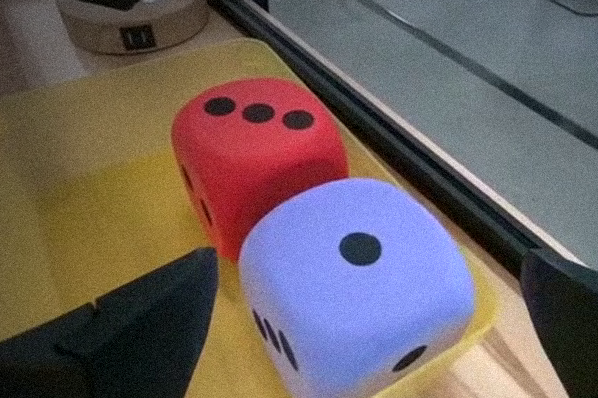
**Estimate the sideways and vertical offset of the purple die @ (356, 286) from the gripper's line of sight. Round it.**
Left by 0 cm and down by 4 cm

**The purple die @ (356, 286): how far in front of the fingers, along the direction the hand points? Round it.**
~5 cm

